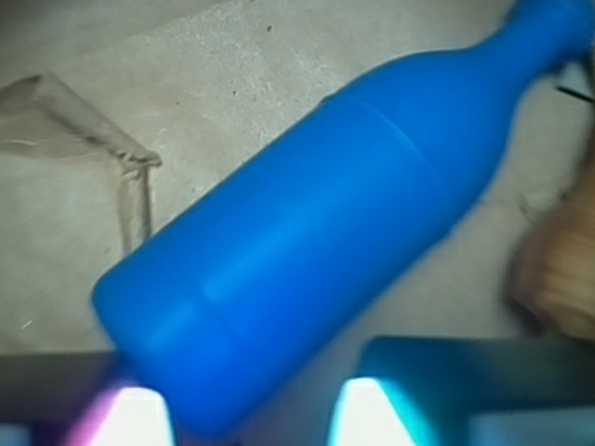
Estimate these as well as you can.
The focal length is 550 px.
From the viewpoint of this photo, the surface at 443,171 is 0.097 metres away.
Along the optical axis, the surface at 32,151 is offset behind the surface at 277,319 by 0.027 metres.
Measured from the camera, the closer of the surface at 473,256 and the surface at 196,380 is the surface at 196,380.
